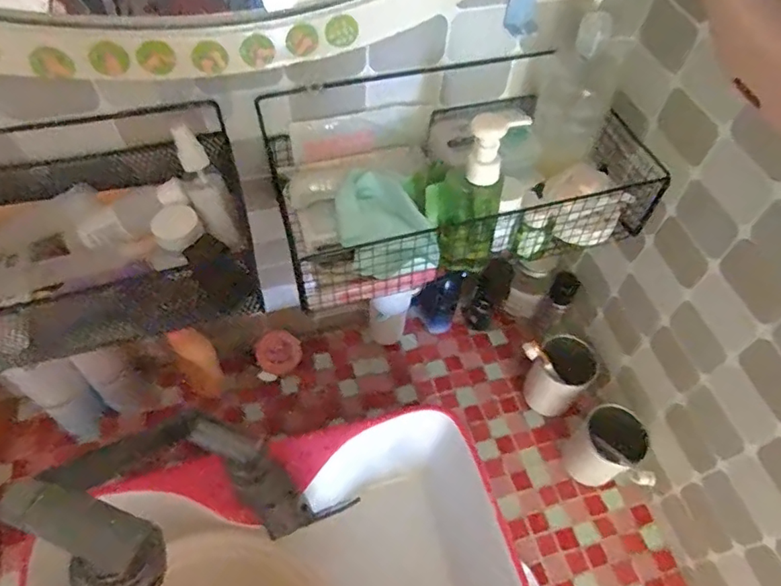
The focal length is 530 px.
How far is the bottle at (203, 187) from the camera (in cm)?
47.8
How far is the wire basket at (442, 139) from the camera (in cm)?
50.9
